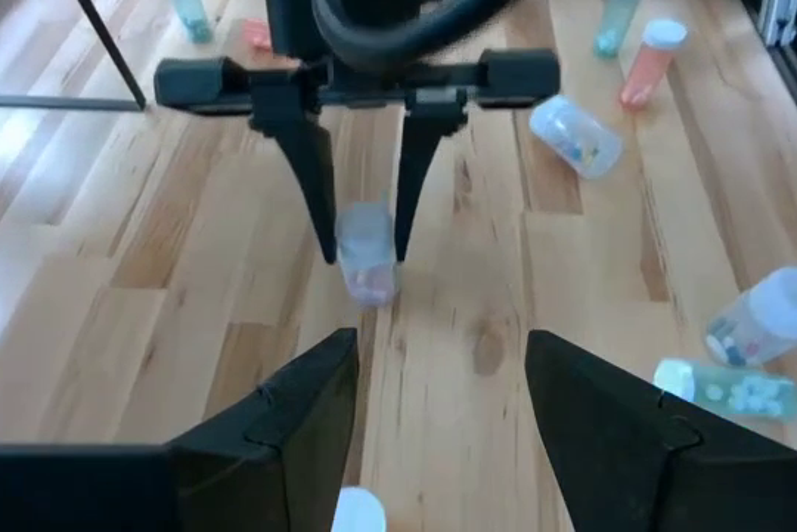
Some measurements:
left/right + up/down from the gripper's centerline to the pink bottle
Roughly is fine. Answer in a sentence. Move 17 cm to the right and 10 cm up to align with the pink bottle.
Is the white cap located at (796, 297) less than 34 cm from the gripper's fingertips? Yes.
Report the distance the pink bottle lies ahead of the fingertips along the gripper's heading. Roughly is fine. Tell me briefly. Something like 27 cm.
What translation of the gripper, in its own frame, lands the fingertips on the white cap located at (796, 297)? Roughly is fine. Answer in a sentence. It's 17 cm to the right, 3 cm down and 11 cm forward.
